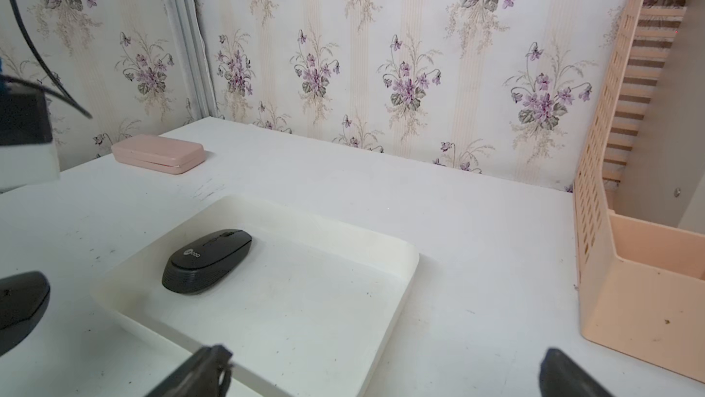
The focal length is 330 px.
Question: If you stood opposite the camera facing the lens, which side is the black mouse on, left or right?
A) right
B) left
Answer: A

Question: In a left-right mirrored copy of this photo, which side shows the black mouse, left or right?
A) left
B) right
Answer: B

